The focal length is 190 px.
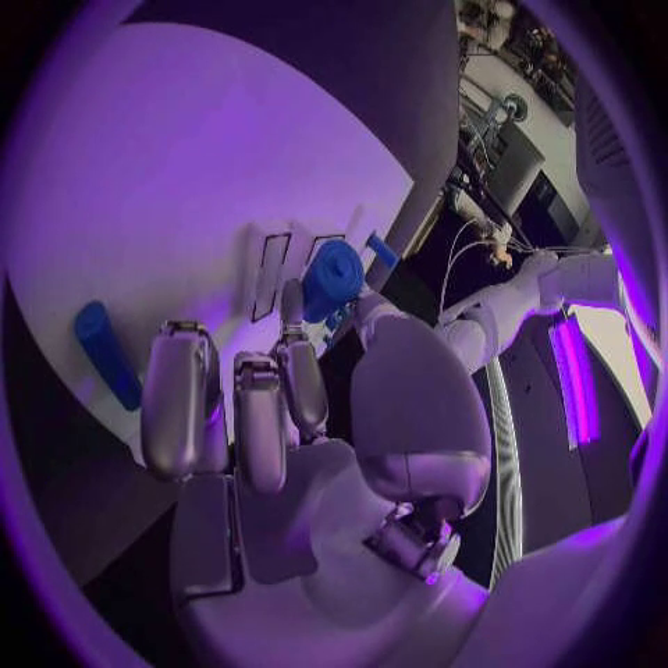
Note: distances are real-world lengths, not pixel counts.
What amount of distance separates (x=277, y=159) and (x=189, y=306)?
0.248 feet

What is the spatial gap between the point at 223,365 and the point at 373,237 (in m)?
0.198

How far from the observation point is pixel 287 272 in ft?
0.392

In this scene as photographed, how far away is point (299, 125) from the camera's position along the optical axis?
0.229 feet

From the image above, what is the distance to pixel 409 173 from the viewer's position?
21.1cm

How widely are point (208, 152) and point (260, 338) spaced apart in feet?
0.450

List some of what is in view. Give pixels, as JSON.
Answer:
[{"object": "board", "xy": [166, 183]}, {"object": "blue cylinder", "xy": [106, 352]}]

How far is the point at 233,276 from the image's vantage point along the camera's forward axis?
0.099 meters

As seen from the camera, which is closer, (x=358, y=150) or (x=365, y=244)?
(x=358, y=150)

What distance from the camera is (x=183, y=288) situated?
7.4cm

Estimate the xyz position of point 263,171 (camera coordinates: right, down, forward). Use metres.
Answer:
(-0.031, -0.062, 0.073)

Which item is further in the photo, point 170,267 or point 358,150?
point 358,150

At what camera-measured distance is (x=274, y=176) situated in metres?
0.080

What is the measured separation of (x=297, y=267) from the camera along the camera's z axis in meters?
0.124

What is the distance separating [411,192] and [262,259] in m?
0.295

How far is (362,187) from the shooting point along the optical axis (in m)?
0.146

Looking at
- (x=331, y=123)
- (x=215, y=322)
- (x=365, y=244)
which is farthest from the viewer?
(x=365, y=244)

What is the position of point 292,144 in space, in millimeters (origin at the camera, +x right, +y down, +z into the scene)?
(-18, -76, 74)
